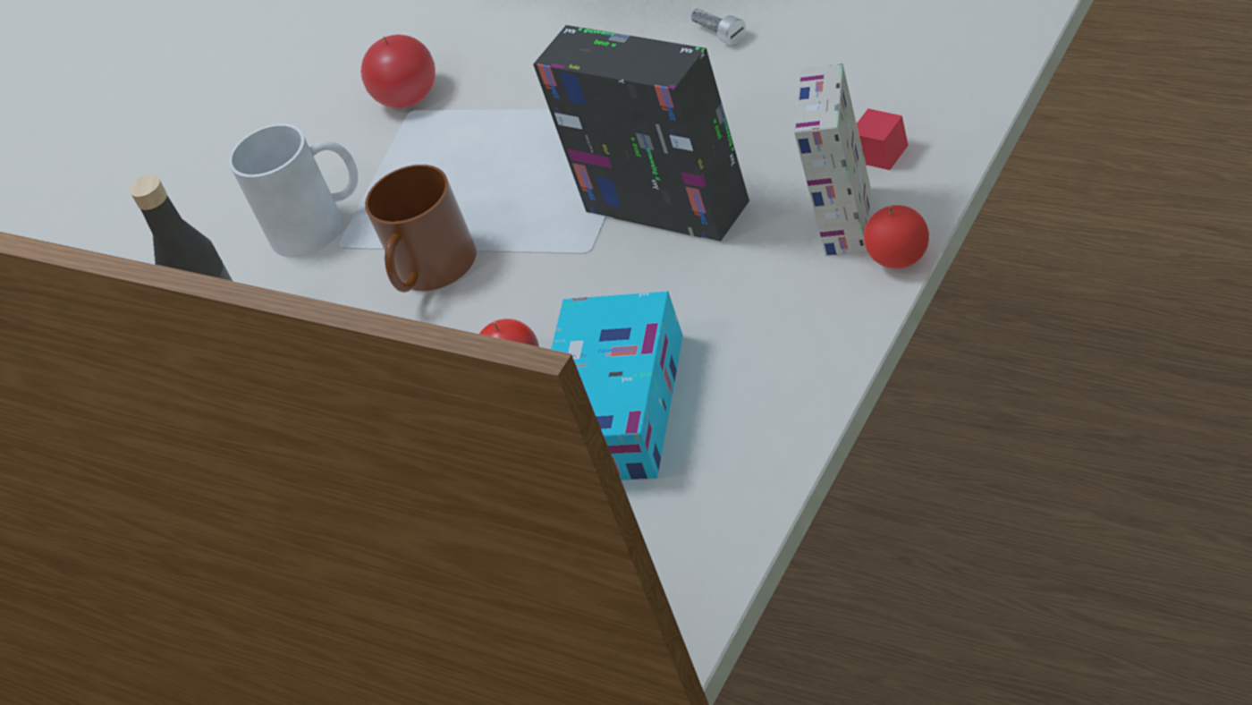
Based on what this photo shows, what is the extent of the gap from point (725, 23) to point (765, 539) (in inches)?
27.18

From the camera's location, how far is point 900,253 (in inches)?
72.99

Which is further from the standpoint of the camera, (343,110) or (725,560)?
(343,110)

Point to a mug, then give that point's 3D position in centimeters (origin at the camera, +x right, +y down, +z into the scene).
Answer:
(424, 238), at (-19.7, -11.2, 198.6)

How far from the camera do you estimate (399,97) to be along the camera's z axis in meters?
2.22

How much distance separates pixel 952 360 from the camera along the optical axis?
304.6 cm

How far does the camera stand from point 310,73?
235.8cm

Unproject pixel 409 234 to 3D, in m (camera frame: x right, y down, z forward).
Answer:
(-0.212, -0.115, 1.980)

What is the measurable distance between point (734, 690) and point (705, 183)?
101.8cm

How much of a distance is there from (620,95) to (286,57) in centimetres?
65.1

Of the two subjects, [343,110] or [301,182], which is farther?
[343,110]

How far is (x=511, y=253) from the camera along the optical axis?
6.708 ft

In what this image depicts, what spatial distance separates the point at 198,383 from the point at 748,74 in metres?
0.81

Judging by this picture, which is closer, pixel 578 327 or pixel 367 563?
pixel 367 563

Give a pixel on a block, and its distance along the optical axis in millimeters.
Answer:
[882, 138], 1963 millimeters

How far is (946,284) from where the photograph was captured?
316.1 cm

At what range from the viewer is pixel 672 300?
193.7cm

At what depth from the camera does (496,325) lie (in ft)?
6.16

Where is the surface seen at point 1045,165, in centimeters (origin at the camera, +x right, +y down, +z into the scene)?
(68.1, -30.2, 329.0)
